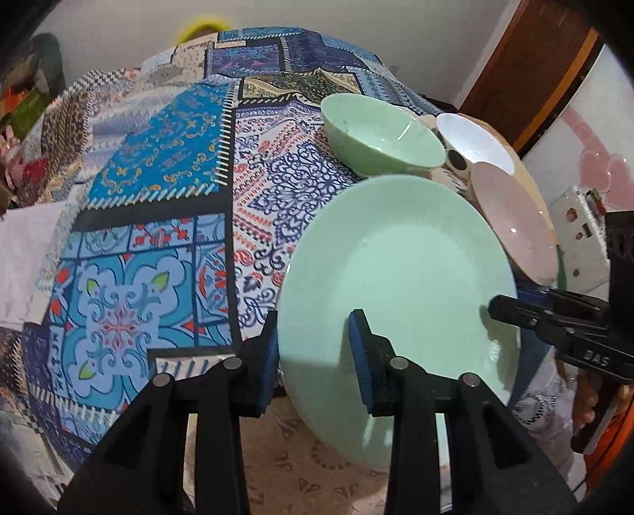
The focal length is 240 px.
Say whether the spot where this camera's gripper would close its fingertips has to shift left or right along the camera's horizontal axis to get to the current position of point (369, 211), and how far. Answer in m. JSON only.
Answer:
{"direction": "right", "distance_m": 0.030}

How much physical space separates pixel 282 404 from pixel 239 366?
0.265 ft

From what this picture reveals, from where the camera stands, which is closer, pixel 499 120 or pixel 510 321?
pixel 510 321

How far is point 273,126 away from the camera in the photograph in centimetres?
25.9

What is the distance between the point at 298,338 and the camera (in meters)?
0.10

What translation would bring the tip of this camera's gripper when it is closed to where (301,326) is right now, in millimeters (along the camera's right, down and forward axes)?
(-7, -3, -23)

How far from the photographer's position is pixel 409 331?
13.3cm

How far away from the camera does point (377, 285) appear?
0.445 ft

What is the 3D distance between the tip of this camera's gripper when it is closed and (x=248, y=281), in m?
0.07

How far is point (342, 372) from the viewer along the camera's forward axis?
0.11m

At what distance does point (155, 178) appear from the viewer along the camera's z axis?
0.21m

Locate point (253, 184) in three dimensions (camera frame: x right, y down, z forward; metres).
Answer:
(-0.062, -0.070, 0.224)

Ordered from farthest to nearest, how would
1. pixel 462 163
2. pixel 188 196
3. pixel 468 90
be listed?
pixel 468 90, pixel 462 163, pixel 188 196

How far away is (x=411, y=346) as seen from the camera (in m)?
0.13

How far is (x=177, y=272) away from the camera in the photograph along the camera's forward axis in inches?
6.63

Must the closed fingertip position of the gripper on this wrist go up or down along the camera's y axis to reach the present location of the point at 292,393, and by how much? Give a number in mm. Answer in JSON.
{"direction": "down", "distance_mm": 29}

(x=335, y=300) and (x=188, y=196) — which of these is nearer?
(x=335, y=300)

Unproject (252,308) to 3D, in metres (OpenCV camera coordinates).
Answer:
(-0.046, 0.037, 0.164)

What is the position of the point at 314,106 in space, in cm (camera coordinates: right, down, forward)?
(-0.5, -20.9, 29.5)

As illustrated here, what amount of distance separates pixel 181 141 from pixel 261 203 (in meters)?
0.15

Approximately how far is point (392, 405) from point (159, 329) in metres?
0.16

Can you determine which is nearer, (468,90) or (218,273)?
(218,273)

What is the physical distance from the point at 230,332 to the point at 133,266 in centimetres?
10.4

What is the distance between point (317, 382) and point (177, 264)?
141 millimetres

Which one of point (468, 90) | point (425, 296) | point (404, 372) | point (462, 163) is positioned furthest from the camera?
point (468, 90)

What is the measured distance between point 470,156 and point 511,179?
0.11 metres

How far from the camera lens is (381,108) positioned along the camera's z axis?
0.862ft
